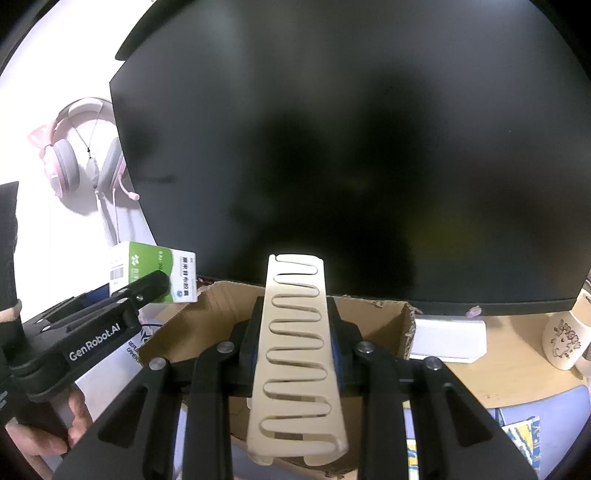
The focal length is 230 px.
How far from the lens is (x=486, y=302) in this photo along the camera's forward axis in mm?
157

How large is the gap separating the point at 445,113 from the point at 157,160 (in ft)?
0.966

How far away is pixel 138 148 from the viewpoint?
0.766 feet

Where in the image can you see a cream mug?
(565,340)

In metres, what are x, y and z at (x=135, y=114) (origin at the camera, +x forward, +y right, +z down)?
(0.205, -0.206, -0.170)

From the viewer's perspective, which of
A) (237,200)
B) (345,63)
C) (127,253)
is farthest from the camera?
(237,200)

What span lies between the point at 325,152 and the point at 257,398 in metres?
0.156

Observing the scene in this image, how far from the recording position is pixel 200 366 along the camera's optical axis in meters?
0.067

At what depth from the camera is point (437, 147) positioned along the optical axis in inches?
4.77

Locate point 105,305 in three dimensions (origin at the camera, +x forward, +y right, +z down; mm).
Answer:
(94, -109, 34)

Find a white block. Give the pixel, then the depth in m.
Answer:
(449,338), 0.198 m

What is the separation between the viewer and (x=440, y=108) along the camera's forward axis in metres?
0.106

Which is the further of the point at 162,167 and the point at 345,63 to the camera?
the point at 162,167

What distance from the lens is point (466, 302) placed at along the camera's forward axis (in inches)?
6.56

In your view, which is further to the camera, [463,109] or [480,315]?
[480,315]

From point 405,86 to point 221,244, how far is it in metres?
0.238

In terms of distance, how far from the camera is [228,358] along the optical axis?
7.4 centimetres

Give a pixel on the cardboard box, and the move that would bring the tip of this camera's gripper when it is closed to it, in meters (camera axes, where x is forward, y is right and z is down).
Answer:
(373, 321), offset (0.072, 0.075, 0.036)

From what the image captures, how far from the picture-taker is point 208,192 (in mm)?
223

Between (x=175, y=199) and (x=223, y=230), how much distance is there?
80mm
